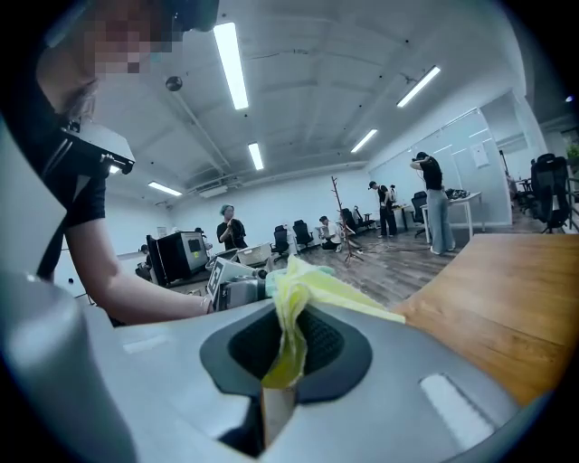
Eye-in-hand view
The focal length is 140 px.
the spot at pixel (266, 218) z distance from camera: 15.9 feet.
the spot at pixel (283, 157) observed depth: 15.0 feet.
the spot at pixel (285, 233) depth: 15.0 feet.
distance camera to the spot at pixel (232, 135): 9.7 feet.
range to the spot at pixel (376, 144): 12.8 feet.
